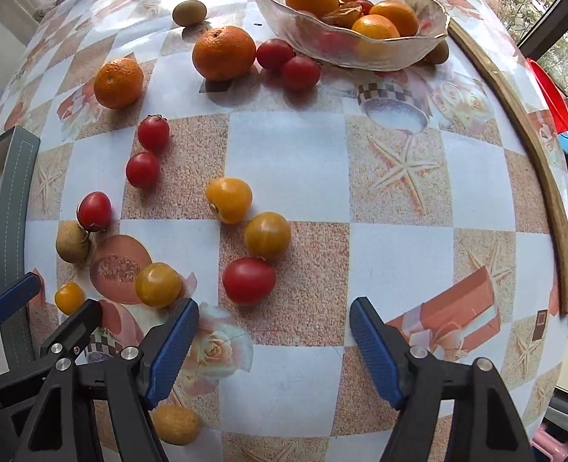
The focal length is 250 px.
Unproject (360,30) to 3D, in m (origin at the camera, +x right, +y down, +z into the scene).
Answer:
(0.047, -0.121, 0.111)

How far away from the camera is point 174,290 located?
11.4 centimetres

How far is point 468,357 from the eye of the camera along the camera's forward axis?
0.382 feet

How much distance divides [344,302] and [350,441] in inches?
3.76

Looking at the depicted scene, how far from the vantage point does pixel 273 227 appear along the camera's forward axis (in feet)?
0.362

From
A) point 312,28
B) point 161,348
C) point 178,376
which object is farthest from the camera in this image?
point 178,376

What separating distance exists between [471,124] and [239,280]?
187 mm

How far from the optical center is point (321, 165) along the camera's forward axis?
132mm

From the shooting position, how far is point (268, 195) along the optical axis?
0.130m

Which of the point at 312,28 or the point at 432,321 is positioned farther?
the point at 432,321

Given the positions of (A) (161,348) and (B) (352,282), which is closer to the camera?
(A) (161,348)

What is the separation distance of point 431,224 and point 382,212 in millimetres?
32

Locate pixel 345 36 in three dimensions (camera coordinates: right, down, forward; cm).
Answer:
(3.1, -9.6, 9.5)

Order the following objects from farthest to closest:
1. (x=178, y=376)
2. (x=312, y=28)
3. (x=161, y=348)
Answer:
(x=178, y=376)
(x=312, y=28)
(x=161, y=348)

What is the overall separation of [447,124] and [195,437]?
251mm

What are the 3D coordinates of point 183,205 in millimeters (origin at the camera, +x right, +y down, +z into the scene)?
(-55, -14, 131)

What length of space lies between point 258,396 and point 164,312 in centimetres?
7.1

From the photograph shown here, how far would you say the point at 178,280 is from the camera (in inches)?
4.66

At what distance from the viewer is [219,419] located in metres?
0.117

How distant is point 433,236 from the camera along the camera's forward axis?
12.6 cm

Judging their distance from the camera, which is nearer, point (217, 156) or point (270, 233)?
point (270, 233)

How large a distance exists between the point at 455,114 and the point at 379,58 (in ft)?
0.241

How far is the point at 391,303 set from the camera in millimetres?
123
